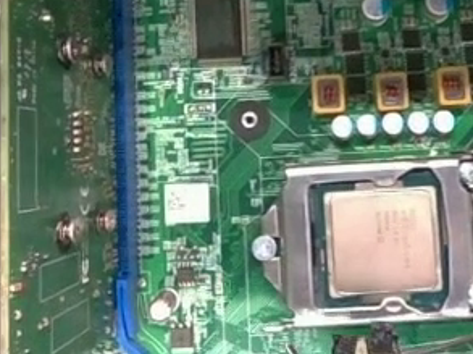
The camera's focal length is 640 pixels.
In the photo, the cpu appears, relative to the green motherboard at (454, 7), more to the left.
Considering only the image's vertical axis, the way the cpu lies from the green motherboard at (454, 7) is down.
